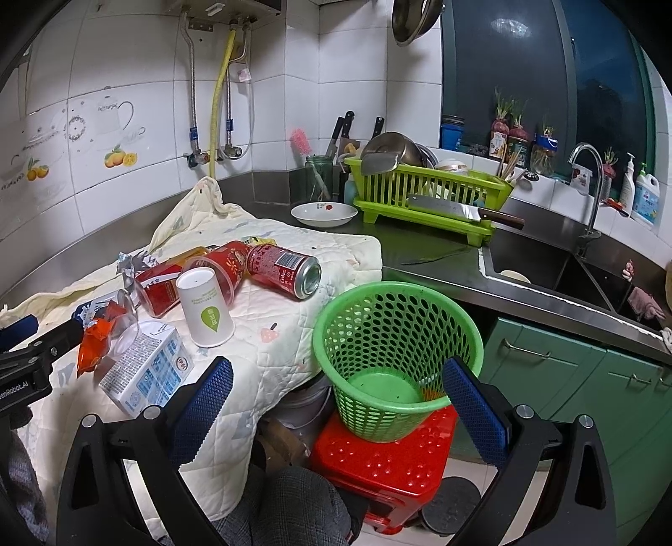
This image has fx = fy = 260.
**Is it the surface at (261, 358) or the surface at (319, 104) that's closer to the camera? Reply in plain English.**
the surface at (261, 358)

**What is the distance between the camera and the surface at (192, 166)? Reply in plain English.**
The surface at (192, 166) sits about 0.637 meters away.

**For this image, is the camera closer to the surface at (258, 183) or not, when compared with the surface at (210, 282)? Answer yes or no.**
no

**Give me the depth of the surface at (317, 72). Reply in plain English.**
The surface at (317, 72) sits about 0.762 meters away.

